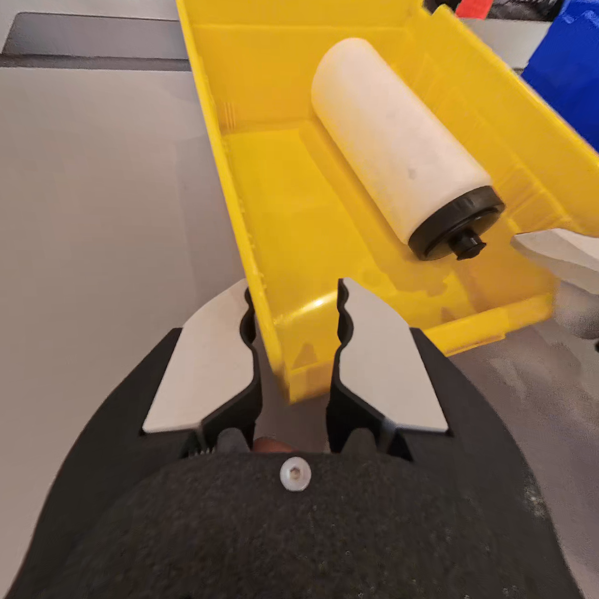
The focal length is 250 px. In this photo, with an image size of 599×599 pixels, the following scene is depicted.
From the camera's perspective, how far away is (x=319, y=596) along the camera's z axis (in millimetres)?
36

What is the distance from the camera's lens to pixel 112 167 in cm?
23.1

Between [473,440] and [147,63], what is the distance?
0.45m

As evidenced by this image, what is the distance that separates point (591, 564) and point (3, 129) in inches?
22.06

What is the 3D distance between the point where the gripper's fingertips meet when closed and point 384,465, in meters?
0.10

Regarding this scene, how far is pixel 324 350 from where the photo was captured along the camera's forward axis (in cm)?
18.7

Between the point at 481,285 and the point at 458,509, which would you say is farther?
the point at 481,285

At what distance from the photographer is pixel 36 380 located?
0.16m

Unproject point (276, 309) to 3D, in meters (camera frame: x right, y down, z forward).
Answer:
(-0.018, 0.008, 0.196)

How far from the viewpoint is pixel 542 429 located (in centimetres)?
18.2

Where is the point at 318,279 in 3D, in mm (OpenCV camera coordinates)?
(16, -17, 210)

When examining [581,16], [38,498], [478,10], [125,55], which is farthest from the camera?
[478,10]

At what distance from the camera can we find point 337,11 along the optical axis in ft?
0.69

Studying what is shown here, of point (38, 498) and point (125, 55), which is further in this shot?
point (125, 55)

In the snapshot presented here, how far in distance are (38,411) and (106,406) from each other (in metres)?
0.15

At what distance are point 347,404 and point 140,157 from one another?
0.29 m

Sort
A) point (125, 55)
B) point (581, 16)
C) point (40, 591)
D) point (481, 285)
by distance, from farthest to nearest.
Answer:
1. point (125, 55)
2. point (581, 16)
3. point (481, 285)
4. point (40, 591)

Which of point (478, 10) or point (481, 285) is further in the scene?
point (478, 10)

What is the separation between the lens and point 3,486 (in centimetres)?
13.8

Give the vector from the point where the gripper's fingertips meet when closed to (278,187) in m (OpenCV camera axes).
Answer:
(-0.019, -0.099, 0.101)

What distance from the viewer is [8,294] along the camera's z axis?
176 millimetres

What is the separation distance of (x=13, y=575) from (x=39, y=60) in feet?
1.48

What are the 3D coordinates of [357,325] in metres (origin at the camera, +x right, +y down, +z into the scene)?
(0.021, 0.010, 0.093)

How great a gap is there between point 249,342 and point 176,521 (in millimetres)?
63

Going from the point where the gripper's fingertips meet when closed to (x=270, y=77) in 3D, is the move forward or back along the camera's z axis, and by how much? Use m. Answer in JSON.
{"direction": "forward", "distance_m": 0.093}

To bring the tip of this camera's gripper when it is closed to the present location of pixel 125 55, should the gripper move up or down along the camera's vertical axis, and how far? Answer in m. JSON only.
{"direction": "up", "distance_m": 0.281}

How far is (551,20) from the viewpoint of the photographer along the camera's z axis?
2.18 m
